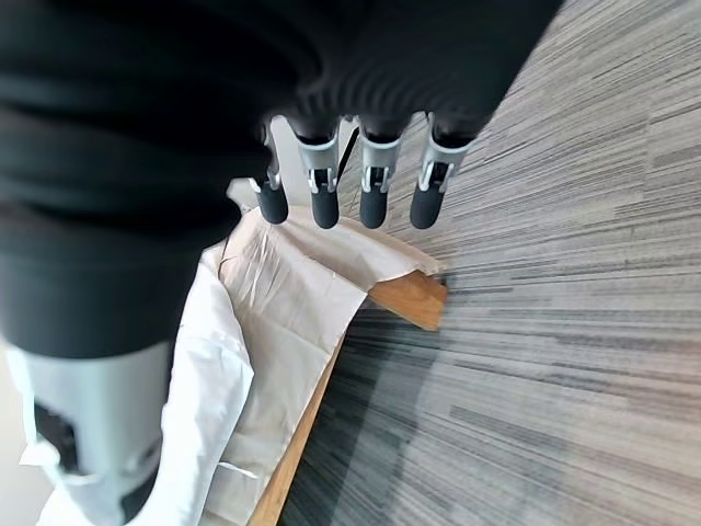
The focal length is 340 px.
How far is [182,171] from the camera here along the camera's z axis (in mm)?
57

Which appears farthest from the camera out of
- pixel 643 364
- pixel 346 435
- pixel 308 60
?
pixel 346 435

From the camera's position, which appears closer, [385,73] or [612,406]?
[385,73]

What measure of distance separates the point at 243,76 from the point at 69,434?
0.265ft

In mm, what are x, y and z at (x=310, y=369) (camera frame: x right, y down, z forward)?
(-46, 176, 677)

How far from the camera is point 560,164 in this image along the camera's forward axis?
2.199 ft

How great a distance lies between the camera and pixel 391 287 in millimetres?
750

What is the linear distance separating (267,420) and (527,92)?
0.904 m

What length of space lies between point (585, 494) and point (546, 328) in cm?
24.0

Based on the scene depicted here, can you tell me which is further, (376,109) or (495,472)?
(495,472)

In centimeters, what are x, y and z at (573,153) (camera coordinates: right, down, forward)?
(45.1, -23.7, 65.5)

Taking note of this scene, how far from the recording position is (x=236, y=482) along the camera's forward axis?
0.596 meters

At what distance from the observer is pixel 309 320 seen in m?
0.679

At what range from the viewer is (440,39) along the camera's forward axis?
63mm

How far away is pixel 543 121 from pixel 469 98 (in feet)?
2.726

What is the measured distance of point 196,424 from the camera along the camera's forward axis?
0.542 meters

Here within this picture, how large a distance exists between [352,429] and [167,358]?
0.871m

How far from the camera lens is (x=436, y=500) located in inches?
24.61

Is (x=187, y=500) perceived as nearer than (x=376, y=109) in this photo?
No

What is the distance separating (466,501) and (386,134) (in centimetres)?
65.5

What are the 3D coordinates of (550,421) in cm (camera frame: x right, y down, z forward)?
(32.8, 21.4, 52.6)

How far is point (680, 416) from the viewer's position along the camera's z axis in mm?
413

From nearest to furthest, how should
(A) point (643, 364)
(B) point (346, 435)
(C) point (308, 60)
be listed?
1. (C) point (308, 60)
2. (A) point (643, 364)
3. (B) point (346, 435)
